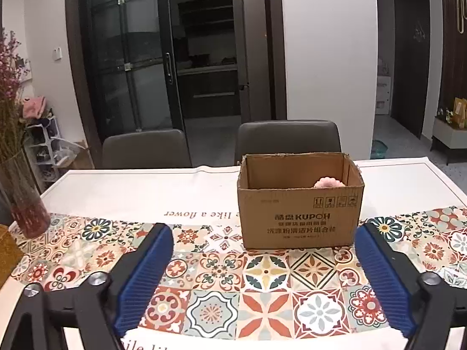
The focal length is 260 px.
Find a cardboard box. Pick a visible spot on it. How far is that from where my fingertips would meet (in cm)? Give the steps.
Where the fingertips would meet: pixel (263, 223), depth ≈ 13.1 cm
Cardboard box: pixel (282, 210), depth ≈ 45.8 cm
Ahead = object depth - fingertip depth = 45.8 - 13.1 = 32.7 cm
Right of the fingertips ≈ 3.3 cm
Down from the fingertips ≈ 6.4 cm
Straight-line distance = √(ahead² + right² + down²) = √(32.7² + 3.3² + 6.4²) = 33.5 cm
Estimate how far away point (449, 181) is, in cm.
65.8
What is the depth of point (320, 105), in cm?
157.1
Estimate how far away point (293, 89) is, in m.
1.54
